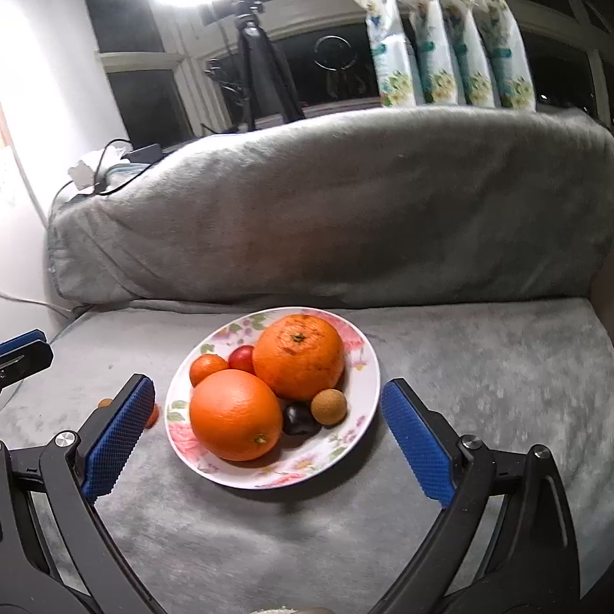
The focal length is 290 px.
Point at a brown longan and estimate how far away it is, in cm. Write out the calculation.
Pixel: (328, 406)
Edge pixels: (312, 416), (346, 399)
Apparent size = sqrt((346 - 312)^2 + (416 - 399)^2) = 38 px
Real size ≈ 2.6 cm
Distance from the camera = focal length * real size / apparent size = 290 * 2.6 / 38 = 19.8 cm
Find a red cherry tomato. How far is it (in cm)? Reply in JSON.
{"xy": [242, 358], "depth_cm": 25.1}
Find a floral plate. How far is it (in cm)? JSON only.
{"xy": [363, 373], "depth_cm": 20.6}
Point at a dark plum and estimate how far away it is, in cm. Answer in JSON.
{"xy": [298, 419], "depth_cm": 19.4}
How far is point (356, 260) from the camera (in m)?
0.269
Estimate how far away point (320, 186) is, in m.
0.234
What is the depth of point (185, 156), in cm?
27.5
